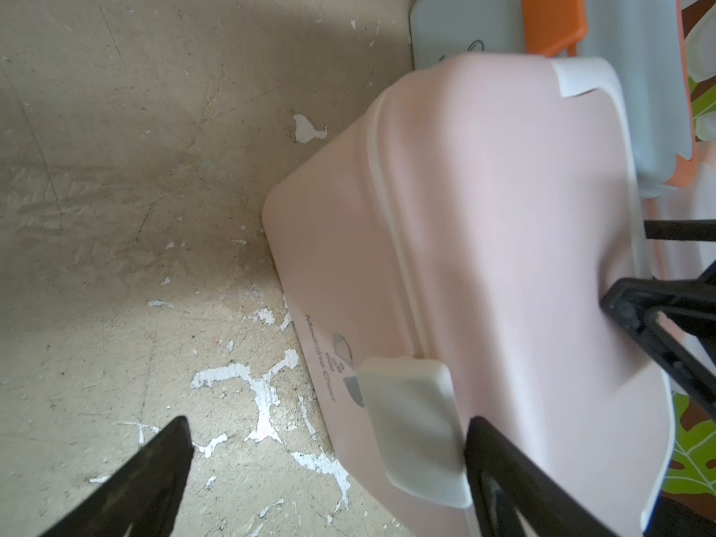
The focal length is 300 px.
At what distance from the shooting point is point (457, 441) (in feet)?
0.320

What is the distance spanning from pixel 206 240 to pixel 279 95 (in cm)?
11.6

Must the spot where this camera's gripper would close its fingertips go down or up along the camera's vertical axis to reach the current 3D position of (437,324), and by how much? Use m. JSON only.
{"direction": "up", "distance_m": 0.033}

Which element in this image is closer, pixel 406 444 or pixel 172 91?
pixel 406 444

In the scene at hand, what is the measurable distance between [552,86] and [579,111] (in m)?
0.021

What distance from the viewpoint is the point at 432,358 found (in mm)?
104

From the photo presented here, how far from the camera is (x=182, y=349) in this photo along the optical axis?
0.560 feet

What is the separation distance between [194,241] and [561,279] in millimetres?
186

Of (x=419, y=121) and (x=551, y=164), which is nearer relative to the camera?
(x=419, y=121)

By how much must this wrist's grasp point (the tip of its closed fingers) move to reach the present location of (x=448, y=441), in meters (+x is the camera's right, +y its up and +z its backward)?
(0.038, -0.002, -0.003)

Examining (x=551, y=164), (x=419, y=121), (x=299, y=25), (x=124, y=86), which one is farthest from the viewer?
(x=299, y=25)

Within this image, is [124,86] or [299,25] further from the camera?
[299,25]

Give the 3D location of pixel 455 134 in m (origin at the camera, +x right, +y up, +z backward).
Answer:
(0.027, 0.036, -0.089)

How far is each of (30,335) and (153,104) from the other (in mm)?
133

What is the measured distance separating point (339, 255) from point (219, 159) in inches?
4.56

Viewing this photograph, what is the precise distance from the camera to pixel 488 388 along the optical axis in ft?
0.323

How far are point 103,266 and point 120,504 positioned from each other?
0.134 metres

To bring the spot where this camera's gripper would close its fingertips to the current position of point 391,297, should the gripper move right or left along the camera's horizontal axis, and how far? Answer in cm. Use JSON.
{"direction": "right", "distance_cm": 2.1}

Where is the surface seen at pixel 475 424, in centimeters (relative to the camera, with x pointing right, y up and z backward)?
(3.5, -4.4, -9.4)

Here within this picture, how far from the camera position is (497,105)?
0.318ft

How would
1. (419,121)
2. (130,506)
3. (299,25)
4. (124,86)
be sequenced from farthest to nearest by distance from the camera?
(299,25) → (124,86) → (419,121) → (130,506)

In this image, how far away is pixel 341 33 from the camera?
254 millimetres

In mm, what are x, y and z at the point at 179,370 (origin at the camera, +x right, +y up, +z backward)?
(-107, -57, -169)

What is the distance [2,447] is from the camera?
0.124 m

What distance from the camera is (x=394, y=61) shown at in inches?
11.48

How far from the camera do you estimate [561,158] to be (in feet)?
0.391

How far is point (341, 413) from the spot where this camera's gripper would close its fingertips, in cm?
10.5
